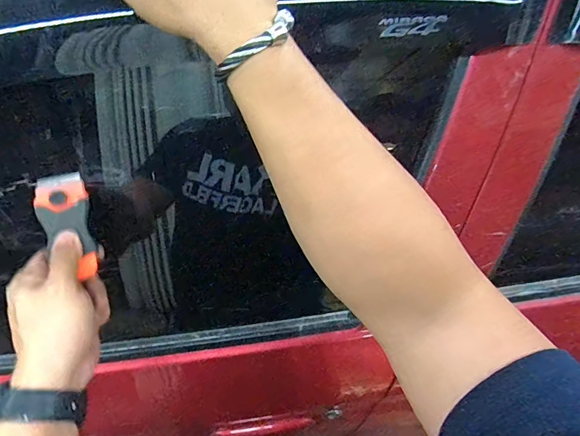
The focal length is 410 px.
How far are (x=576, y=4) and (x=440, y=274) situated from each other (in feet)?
0.982

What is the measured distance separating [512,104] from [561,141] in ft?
0.246

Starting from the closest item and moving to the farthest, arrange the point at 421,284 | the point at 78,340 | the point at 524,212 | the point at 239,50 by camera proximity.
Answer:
1. the point at 239,50
2. the point at 421,284
3. the point at 78,340
4. the point at 524,212

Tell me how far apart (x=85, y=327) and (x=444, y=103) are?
38.0 cm

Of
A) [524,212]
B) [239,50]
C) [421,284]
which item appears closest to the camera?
[239,50]

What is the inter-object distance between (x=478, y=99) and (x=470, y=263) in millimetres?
201

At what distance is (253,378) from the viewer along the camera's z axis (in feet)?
3.993

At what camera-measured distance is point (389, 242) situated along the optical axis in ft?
0.956

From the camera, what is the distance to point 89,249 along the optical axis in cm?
36.8

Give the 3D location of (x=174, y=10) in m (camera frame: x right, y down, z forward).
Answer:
(-0.075, -0.134, 0.263)

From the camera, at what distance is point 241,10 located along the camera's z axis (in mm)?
266

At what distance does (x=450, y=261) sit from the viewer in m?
0.294

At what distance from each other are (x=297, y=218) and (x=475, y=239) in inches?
17.40

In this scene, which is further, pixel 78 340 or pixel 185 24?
pixel 78 340

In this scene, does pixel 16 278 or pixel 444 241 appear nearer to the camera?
pixel 444 241

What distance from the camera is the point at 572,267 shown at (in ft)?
1.992

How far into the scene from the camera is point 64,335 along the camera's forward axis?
0.318 metres

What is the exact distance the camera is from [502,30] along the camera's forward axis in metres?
0.369

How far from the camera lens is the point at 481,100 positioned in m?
0.415

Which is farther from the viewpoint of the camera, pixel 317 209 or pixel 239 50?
pixel 317 209

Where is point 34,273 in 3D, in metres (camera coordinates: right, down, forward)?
(-0.220, 0.048, 0.343)

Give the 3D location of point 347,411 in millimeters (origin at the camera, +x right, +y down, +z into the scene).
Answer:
(144, 482, 1012)

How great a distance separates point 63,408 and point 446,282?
11.87 inches
